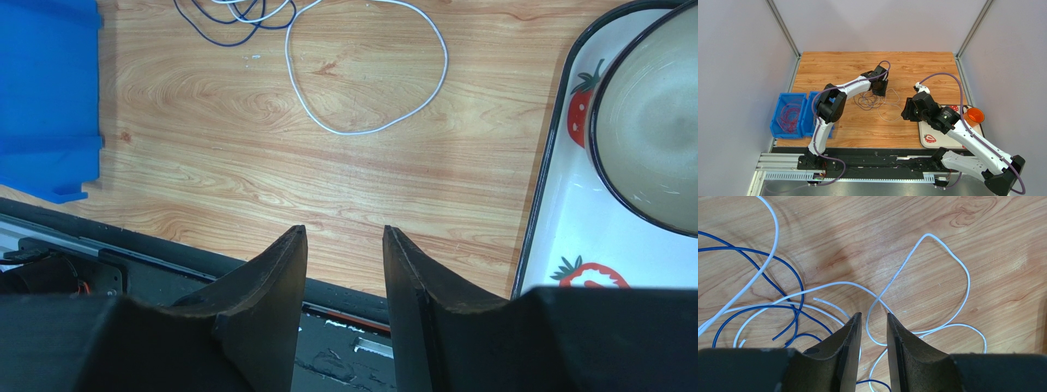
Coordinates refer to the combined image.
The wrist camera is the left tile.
Determine the distance from the bowl at column 656, row 122 to the surface at column 159, row 169.
Answer: 453 millimetres
Determine the distance from the surface at column 521, row 19 to the tray at column 557, row 244.
Answer: 174 millimetres
Determine the distance from the surface at column 441, row 172 to the surface at column 29, row 293.
Answer: 486 millimetres
Determine the distance from the surface at column 248, row 72 to the surface at column 460, row 138.
Answer: 210 millimetres
What's the camera's distance to the bowl at column 656, row 122?
Answer: 229 millimetres
Pick the farther one: the surface at column 248, row 72 or the tray at column 557, row 244.
Answer: the surface at column 248, row 72
How far away from the viewer does the surface at column 441, row 172 sit?
Answer: 297 millimetres
Give me the range from the camera to the surface at column 29, row 293.
Answer: 410 millimetres
